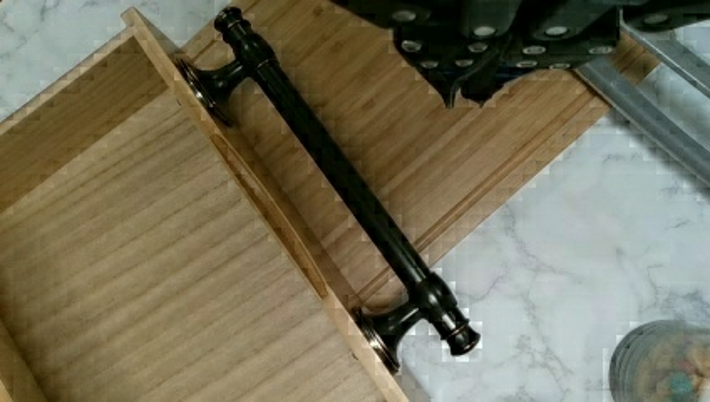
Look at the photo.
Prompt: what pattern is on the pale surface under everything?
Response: grey marble-like veining

Prompt: please estimate depth for the cutting board near [436, 151]
Measure in cm. No need to be exact.
Response: Its depth is about 43cm.

Prompt: Looking at this photo, what's the depth of the drawer near [126, 252], in cm? No need to be exact.
Response: 44cm.

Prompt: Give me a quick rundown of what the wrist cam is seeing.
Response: An open-topped wooden drawer or box with a dark, glossy bar handle sits at the left, next to a flat wooden board on a pale surface. A black gripper with metal fasteners comes in from the top, and something round and transparent-looking is partly visible at the bottom right corner.

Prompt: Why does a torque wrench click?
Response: It clicks to tell you the set torque has been reached, so you know to stop tightening.

